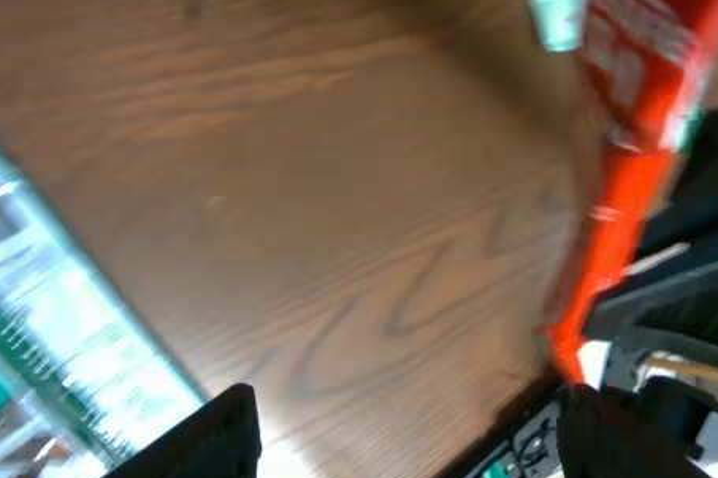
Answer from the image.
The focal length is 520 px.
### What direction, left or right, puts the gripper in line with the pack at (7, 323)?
Left

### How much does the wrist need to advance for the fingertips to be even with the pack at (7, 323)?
18.7 cm

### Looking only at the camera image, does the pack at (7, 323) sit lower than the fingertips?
No

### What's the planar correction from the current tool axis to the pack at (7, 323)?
24.9 cm left and 12.1 cm down

